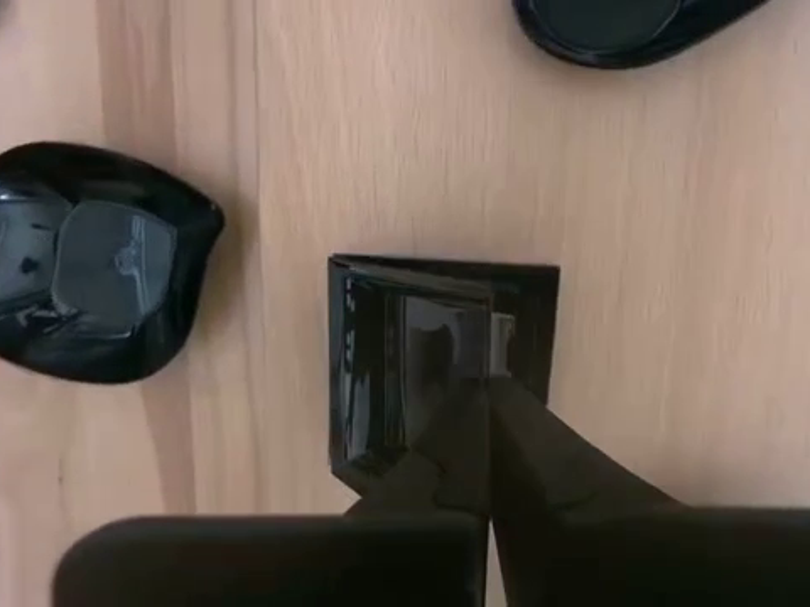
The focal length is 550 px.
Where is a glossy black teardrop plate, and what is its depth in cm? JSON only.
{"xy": [86, 230], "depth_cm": 18.9}
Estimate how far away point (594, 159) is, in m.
0.16
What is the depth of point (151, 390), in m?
0.22
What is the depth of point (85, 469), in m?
0.23
